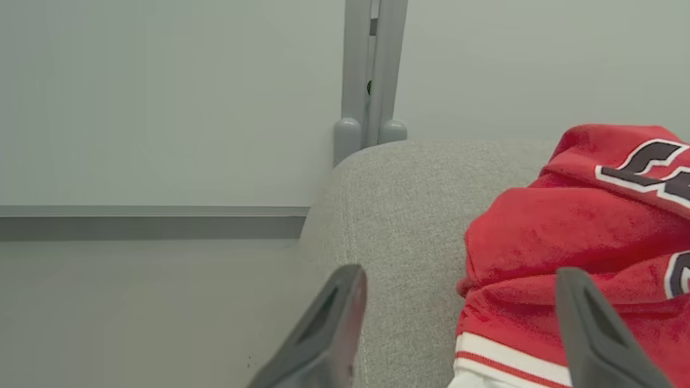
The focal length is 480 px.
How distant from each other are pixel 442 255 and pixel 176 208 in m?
0.563

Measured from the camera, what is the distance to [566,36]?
2.118 ft

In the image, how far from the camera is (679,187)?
0.162 metres

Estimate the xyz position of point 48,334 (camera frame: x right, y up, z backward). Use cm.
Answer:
(-36.1, -17.6, -64.7)

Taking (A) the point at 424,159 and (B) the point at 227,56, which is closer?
(A) the point at 424,159

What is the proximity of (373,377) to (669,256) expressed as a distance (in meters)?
0.151

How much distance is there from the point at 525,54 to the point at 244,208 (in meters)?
0.474

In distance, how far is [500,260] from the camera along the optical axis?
202mm

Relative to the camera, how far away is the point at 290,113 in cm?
69.6

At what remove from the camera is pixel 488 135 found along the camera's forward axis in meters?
0.724

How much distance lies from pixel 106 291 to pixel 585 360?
737mm

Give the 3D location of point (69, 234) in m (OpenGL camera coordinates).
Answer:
(-0.412, -0.064, -0.811)

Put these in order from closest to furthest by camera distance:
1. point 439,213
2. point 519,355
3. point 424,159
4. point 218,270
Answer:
point 519,355
point 439,213
point 424,159
point 218,270

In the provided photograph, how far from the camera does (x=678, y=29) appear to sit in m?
0.642

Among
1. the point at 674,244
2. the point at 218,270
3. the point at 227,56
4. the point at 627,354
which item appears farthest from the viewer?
the point at 218,270

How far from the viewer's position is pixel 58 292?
27.82 inches

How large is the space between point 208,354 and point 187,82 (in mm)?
343

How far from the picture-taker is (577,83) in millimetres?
683

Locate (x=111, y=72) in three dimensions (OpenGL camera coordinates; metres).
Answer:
(-0.276, 0.145, -0.653)

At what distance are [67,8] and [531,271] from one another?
61.6 cm

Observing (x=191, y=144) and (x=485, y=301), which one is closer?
(x=485, y=301)

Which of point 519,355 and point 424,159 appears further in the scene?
point 424,159

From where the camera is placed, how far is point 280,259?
777 mm
